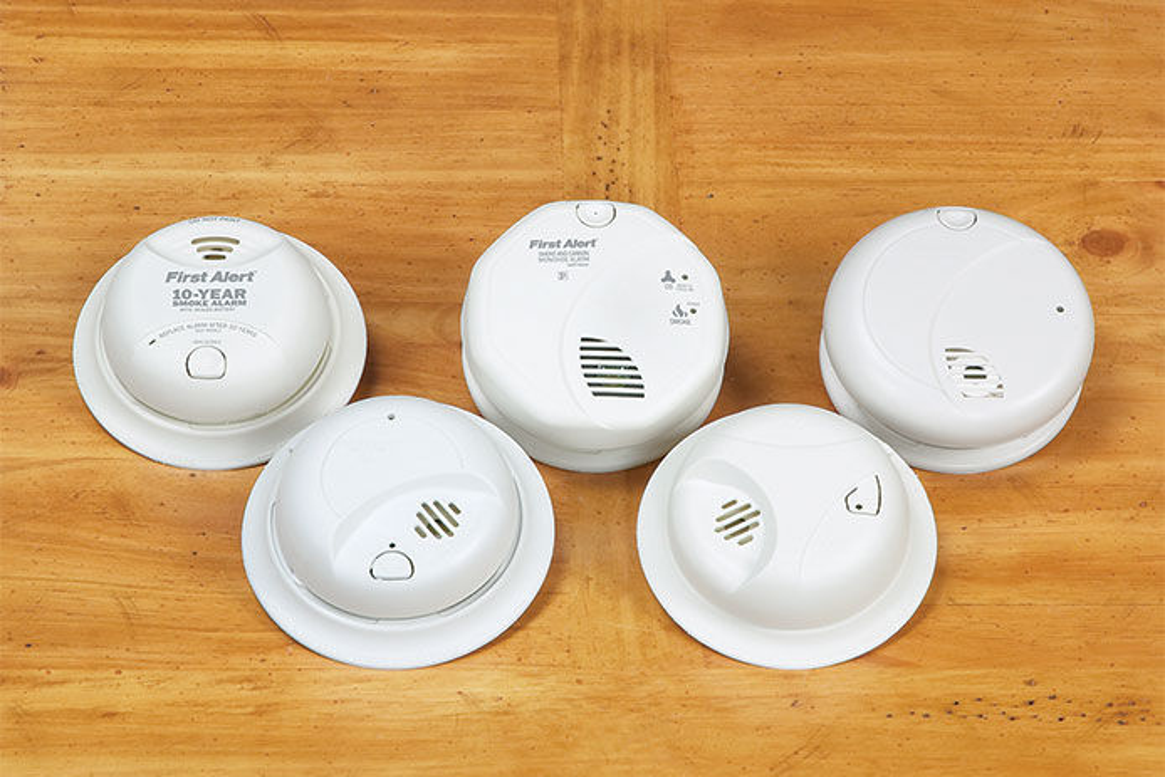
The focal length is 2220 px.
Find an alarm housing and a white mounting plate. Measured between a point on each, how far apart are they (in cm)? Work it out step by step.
Alarm housing: at (397, 534), depth ≈ 99.1 cm
White mounting plate: at (400, 631), depth ≈ 100.9 cm
Offset across the image ≈ 4.6 cm
Depth offset = 100.9 − 99.1 = 1.8 cm
Straight-line distance = √(offset across the image² + depth offset²) = √(4.6² + 1.8²) = 4.9 cm
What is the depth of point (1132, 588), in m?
1.048
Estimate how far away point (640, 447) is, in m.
1.056
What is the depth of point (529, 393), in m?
1.036
